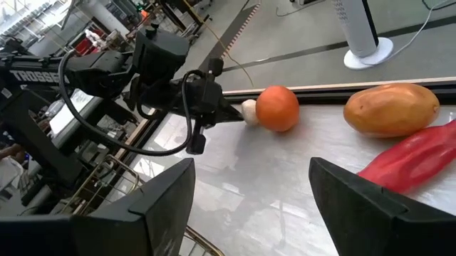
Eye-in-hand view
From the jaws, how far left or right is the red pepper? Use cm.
Roughly 16.1 cm to the right.
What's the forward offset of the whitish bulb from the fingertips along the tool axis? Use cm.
Roughly 33.6 cm.
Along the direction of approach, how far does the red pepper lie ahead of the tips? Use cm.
That'd be 10.7 cm.
